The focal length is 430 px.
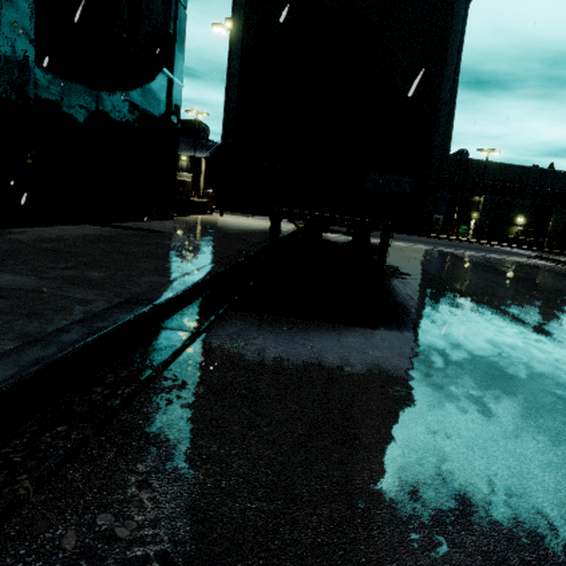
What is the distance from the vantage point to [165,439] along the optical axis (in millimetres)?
2444

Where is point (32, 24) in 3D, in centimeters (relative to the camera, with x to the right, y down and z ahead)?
(-462, -484, 869)

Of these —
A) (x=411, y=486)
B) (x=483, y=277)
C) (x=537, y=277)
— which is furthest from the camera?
(x=537, y=277)

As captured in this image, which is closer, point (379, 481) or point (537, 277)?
point (379, 481)

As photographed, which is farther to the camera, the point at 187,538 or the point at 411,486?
the point at 411,486

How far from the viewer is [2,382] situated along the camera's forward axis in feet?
7.68

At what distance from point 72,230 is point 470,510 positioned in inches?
373

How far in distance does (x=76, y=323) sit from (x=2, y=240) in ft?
15.8

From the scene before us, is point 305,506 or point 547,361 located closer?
point 305,506

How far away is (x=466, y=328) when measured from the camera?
18.6 feet

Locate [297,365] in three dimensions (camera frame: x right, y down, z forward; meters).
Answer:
(0.15, 0.72, 3.72)

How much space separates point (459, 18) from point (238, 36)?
2.48 m

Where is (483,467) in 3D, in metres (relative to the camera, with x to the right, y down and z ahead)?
(1.17, 1.08, 2.36)

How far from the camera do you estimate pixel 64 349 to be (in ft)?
9.33

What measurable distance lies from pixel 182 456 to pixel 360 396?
4.70ft

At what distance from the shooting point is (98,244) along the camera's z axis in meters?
7.97

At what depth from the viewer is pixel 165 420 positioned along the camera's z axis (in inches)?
104

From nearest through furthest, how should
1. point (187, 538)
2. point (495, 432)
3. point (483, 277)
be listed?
point (187, 538) → point (495, 432) → point (483, 277)

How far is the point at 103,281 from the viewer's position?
5.01 metres

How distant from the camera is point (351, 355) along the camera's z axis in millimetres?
4124

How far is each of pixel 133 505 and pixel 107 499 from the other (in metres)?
0.12

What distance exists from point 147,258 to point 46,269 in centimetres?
176

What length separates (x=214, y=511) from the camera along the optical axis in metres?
1.90
